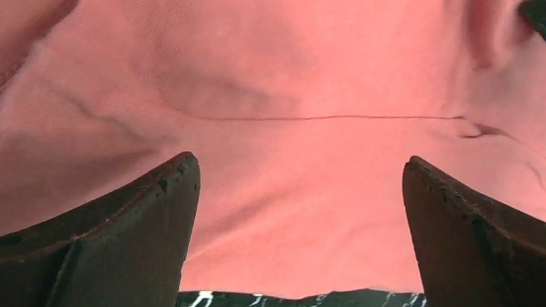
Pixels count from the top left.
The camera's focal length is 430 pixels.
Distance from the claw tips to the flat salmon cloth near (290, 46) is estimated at 5 cm.
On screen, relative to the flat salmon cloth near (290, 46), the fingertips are lower.
